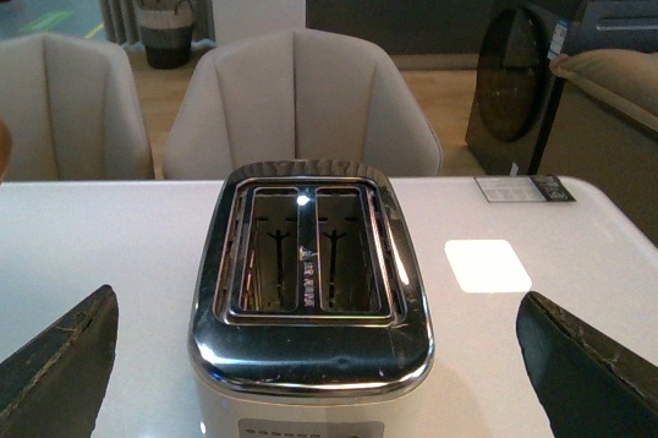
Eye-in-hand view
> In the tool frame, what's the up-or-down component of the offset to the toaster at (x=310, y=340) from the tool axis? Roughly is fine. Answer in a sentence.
You need 14 centimeters down.
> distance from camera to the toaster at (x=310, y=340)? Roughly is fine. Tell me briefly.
Maybe 28 centimeters.
